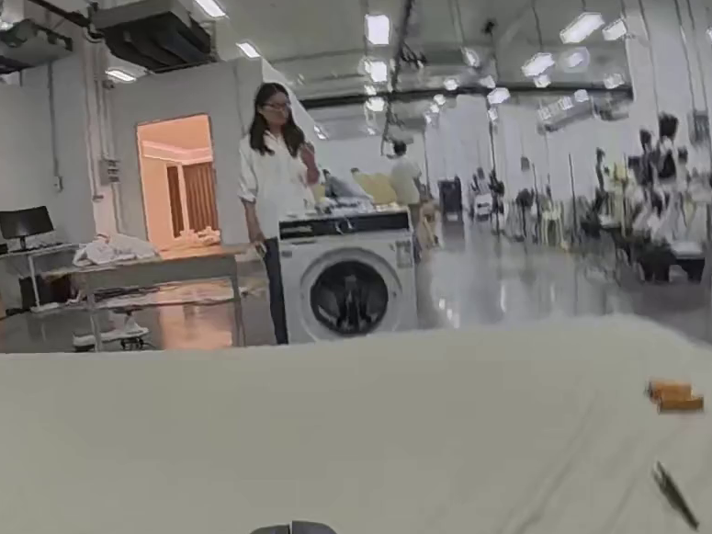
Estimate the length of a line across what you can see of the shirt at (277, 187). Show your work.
Real size ≈ 38.5 cm
Opposite edges: (240, 187), (309, 187)
Apparent size = 309 - 240 = 69 px
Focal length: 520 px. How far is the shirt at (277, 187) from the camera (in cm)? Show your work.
Depth = focal length × real size / apparent size = 520 × 38.5 / 69 = 290.1 cm
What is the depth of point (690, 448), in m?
0.53
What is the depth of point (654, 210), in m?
4.40
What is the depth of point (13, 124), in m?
6.13
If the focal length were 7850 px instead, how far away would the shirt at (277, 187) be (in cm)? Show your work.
Depth = focal length × real size / apparent size = 7850 × 38.5 / 69 = 4380.1 cm
